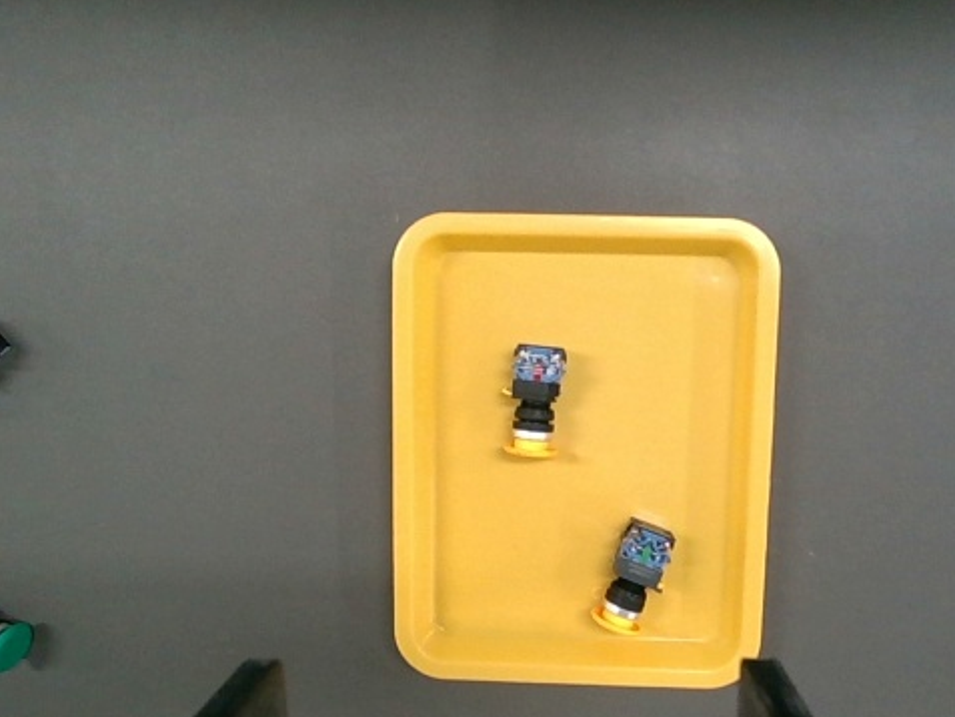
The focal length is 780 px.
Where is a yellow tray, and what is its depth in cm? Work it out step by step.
Location: (659, 305)
Edges: (577, 682), (587, 217)
Apparent size = √((587 − 577)² + (682 − 217)²) = 465 px
Physical size ≈ 33.0 cm
Distance = focal length × physical size ÷ apparent size = 780 × 33.0 ÷ 465 = 55.4 cm
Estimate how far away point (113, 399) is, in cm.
58.6
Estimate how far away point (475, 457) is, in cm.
57.4
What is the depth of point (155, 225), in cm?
57.0
